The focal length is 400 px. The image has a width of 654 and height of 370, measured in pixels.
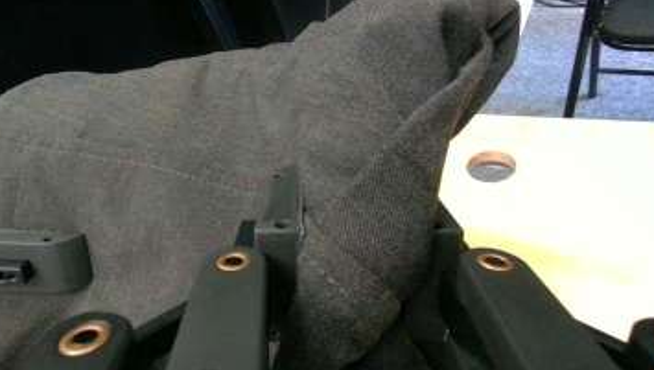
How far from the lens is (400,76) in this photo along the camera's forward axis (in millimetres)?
90

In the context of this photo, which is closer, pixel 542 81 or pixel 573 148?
pixel 573 148

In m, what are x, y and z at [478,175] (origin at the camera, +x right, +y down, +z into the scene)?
(0.162, -0.010, 0.441)

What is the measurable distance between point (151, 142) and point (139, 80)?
3.8 centimetres

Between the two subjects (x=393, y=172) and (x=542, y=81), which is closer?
(x=393, y=172)

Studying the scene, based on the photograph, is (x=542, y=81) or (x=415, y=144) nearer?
(x=415, y=144)

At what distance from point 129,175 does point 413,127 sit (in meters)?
0.111

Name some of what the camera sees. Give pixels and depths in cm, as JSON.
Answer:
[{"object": "garment", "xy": [354, 238], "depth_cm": 7.9}, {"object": "tabletop", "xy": [492, 162], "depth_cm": 44.8}]

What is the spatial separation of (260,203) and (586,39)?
102.9 centimetres

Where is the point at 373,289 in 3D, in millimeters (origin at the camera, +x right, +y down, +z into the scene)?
(9, 20, 77)

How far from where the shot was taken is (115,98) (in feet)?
0.530

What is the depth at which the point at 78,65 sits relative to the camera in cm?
115.1

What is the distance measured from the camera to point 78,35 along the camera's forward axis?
1135 mm

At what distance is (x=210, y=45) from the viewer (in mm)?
1551

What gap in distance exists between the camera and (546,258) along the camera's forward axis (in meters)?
0.356

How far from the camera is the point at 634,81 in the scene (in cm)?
127.2

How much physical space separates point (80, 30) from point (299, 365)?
4.535 ft

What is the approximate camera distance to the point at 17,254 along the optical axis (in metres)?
0.139
